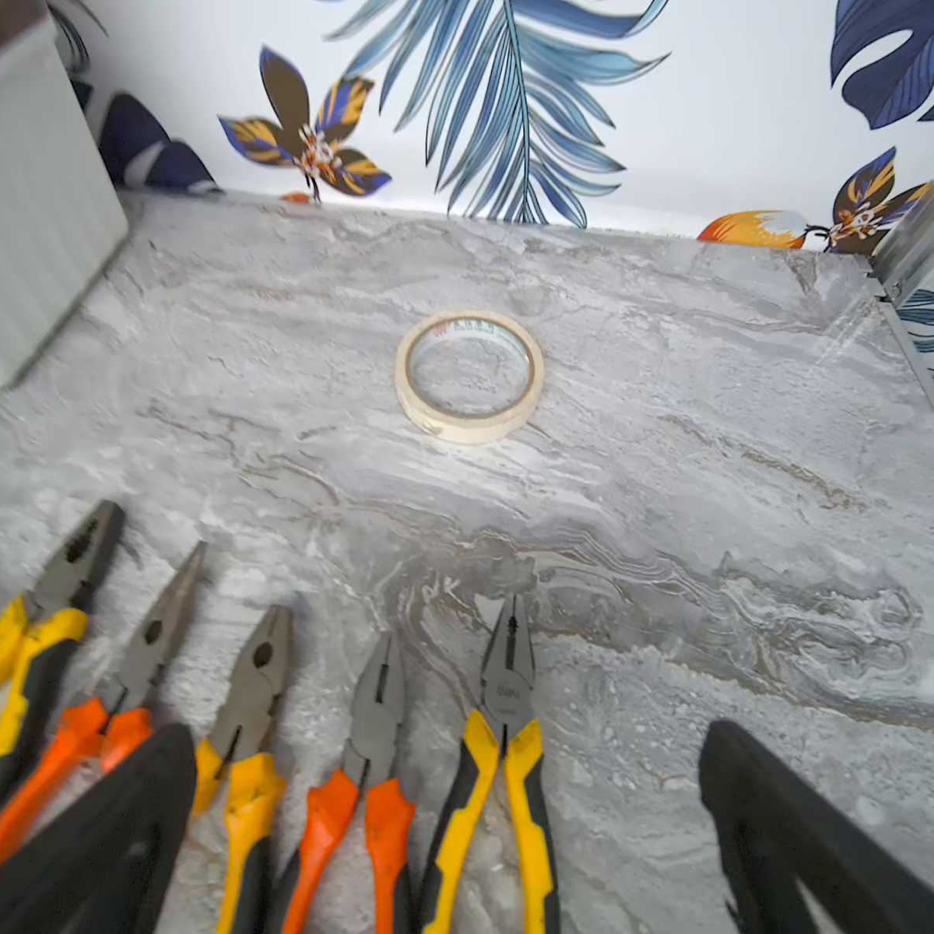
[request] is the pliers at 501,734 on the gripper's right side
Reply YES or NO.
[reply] YES.
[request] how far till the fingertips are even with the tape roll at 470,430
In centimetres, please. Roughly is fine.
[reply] 22
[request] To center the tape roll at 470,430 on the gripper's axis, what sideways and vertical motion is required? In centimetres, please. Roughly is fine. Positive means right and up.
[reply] (1, -4)
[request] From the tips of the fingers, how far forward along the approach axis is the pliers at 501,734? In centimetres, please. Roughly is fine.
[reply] 10
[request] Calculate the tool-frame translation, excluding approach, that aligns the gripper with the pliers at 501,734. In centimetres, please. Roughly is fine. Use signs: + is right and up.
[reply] (2, -12)
